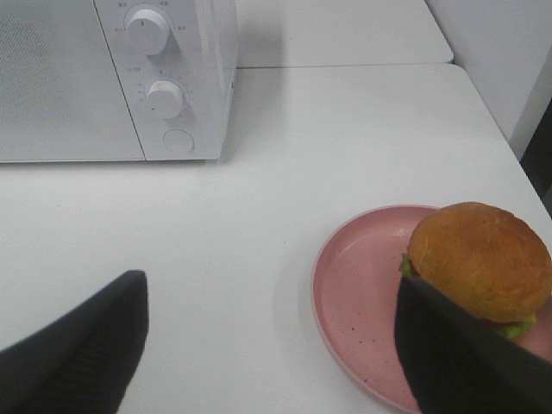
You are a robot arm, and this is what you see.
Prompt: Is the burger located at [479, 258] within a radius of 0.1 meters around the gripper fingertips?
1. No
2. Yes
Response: 1.

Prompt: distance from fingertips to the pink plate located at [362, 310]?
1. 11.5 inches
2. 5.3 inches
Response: 1.

